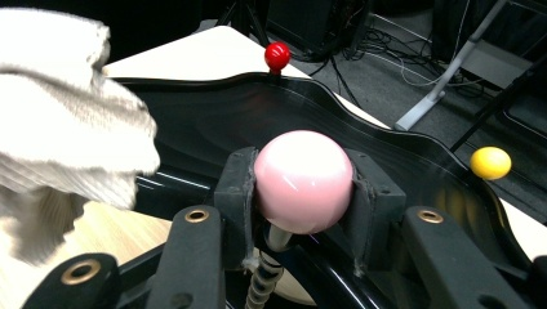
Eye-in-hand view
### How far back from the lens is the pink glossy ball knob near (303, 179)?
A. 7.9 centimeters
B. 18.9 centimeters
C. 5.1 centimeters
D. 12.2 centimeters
A

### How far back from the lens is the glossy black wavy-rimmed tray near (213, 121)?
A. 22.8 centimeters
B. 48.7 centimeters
A

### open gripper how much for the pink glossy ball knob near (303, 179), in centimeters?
2.8 centimeters.

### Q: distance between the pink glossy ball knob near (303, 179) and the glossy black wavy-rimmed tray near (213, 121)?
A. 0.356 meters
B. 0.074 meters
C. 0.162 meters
C

